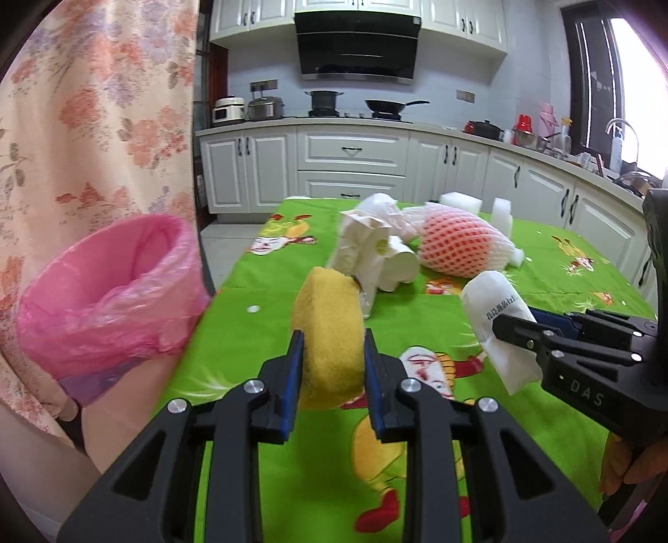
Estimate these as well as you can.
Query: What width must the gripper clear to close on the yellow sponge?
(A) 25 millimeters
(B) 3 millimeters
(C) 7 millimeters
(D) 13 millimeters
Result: A
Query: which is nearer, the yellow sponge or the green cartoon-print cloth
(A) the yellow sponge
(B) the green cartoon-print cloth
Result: A
